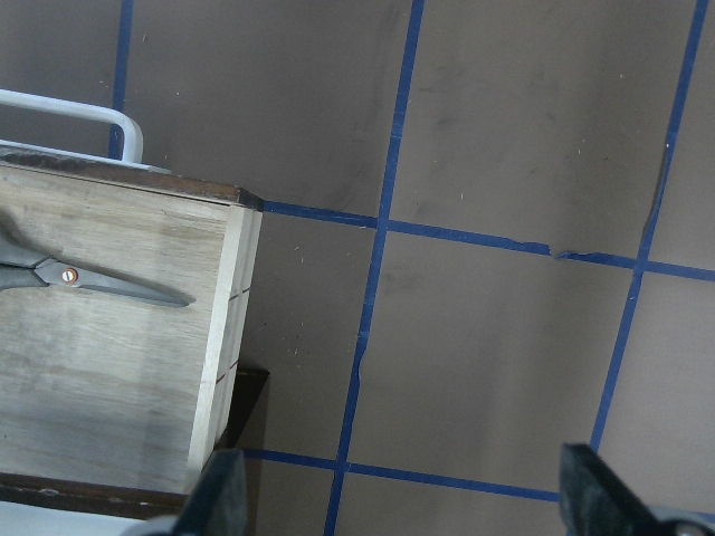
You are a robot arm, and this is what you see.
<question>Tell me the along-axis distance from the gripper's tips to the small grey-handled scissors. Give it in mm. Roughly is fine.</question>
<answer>About 191 mm.</answer>
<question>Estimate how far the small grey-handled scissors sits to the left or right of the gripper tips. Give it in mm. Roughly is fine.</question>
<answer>Around 239 mm left.</answer>
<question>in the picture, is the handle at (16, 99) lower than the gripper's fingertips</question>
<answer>No.</answer>
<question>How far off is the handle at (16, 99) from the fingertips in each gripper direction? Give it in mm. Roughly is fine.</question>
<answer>222 mm left, 144 mm up and 166 mm forward.</answer>
